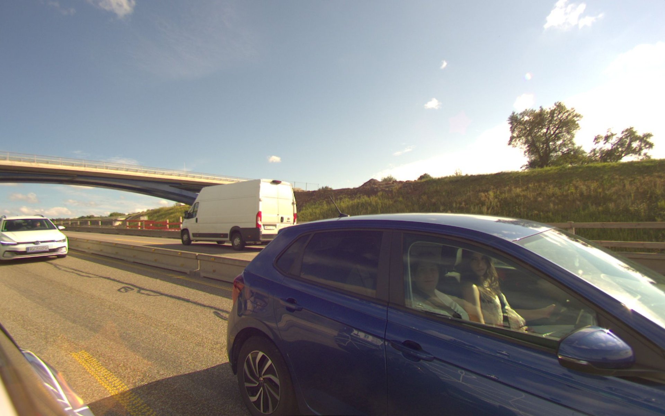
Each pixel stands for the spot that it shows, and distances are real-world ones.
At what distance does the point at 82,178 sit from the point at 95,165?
297cm

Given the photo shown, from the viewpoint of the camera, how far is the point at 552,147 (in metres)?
57.0

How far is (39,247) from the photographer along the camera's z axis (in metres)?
11.6

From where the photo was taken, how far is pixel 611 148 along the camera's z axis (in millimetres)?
47251

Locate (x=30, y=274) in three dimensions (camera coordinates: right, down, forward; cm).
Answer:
(-763, 168, 888)

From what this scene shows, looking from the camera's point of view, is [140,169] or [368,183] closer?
[140,169]

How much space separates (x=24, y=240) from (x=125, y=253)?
3.64 m

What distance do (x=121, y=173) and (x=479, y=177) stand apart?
5111 centimetres

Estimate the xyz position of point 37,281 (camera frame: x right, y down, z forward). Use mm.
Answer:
(-6582, 1642, 7844)

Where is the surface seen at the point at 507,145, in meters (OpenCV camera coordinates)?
(33.66, -11.03, 64.47)

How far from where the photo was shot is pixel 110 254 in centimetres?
1173

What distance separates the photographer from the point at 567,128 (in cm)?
5299

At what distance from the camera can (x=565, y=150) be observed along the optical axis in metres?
60.7

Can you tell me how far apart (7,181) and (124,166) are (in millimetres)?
13791

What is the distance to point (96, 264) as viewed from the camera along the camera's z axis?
10379mm

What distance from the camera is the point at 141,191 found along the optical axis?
193ft

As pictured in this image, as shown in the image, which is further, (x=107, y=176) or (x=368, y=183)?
(x=368, y=183)

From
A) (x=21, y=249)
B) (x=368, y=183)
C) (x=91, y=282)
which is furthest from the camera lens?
(x=368, y=183)

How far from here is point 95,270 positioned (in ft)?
30.2

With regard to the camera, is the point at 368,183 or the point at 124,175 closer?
the point at 124,175

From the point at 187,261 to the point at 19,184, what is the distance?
55.6 meters

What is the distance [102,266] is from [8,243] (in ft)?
13.8

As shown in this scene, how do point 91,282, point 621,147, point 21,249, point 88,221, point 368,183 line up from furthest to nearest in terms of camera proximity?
point 368,183 > point 621,147 > point 88,221 > point 21,249 > point 91,282
